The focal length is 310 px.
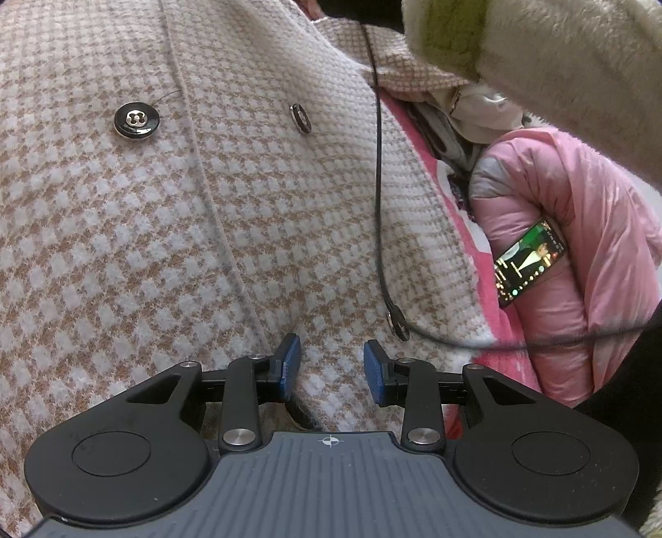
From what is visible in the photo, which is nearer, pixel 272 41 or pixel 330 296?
pixel 330 296

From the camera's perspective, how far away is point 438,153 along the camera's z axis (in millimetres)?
487

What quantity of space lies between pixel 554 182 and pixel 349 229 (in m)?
0.426

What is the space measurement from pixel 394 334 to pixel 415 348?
2.7 centimetres

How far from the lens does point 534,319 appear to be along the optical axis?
0.457 metres

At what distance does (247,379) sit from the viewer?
3.46 inches

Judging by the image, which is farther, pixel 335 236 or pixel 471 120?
pixel 471 120

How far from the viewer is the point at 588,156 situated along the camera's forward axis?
0.373m

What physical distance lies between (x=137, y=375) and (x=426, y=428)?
0.099m

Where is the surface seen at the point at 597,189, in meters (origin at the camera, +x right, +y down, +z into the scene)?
(0.443, -0.134, 0.362)

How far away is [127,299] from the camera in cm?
10.1

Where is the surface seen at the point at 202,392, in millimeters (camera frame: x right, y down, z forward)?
(-41, 40, 89)

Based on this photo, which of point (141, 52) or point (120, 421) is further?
point (141, 52)

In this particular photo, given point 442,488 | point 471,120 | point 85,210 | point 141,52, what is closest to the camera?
point 442,488

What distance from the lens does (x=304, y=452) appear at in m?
0.058

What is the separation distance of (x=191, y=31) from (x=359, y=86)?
0.720 ft

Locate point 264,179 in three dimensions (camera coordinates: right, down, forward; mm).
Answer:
(-38, -51, 170)

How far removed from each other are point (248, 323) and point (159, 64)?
17.5 centimetres

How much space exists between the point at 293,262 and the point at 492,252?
427 millimetres

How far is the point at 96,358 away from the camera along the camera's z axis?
85mm

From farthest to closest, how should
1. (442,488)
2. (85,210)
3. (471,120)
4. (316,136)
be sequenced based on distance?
1. (471,120)
2. (316,136)
3. (85,210)
4. (442,488)

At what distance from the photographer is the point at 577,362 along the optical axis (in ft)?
1.375

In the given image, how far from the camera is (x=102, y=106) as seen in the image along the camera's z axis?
11.3 centimetres
